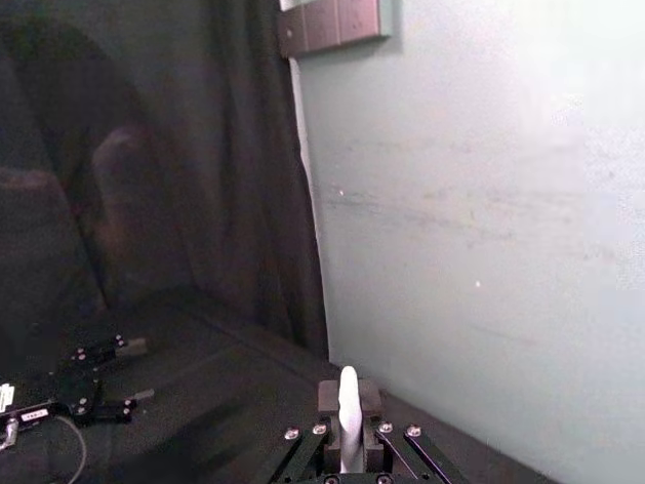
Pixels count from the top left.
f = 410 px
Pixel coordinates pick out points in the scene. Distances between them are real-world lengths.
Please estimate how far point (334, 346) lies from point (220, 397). 22.4 in
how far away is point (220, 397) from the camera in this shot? 22.4 in
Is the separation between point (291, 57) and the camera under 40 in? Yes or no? yes
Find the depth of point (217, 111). 34.3 in
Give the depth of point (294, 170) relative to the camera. 36.8 in
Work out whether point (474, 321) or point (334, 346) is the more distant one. point (334, 346)
